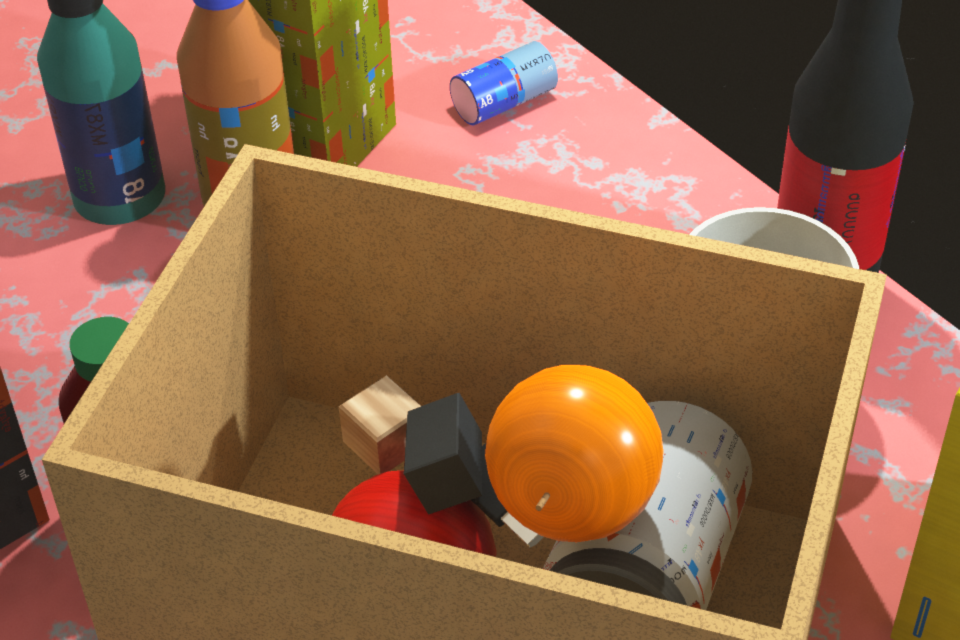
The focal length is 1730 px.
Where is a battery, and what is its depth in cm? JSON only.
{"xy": [503, 82], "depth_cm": 106.7}
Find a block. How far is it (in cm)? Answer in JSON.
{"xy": [443, 453], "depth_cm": 74.8}
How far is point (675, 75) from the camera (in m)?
2.408
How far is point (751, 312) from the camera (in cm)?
77.2
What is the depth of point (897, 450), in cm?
89.4
